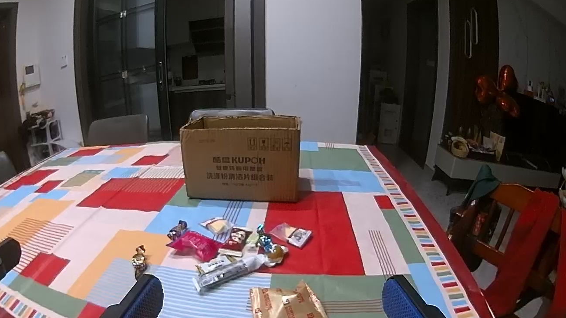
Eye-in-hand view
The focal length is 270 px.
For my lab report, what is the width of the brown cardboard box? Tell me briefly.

About 23.1 cm, judging by the image.

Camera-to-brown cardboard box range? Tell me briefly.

Somewhere near 50.4 cm.

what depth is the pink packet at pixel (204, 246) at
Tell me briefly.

Approximately 38.5 cm.

